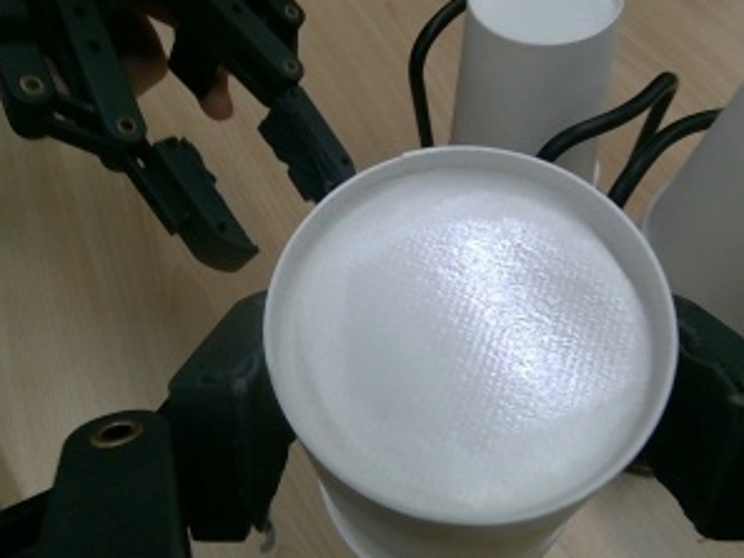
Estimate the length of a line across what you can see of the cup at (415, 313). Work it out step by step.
True size ≈ 5.5 cm
Edges: (311, 215), (600, 489)
Size in the image = √((600 − 311)² + (489 − 215)²) = 398 px
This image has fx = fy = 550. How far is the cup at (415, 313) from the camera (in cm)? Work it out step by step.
Depth = focal length × true size ÷ size in the image = 550 × 5.5 ÷ 398 = 7.6 cm
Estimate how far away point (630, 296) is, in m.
0.078
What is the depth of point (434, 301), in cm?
7.9
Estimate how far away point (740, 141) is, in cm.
14.1
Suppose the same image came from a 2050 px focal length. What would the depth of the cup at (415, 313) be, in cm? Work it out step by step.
Depth = focal length × true size ÷ size in the image = 2050 × 5.5 ÷ 398 = 28.3 cm
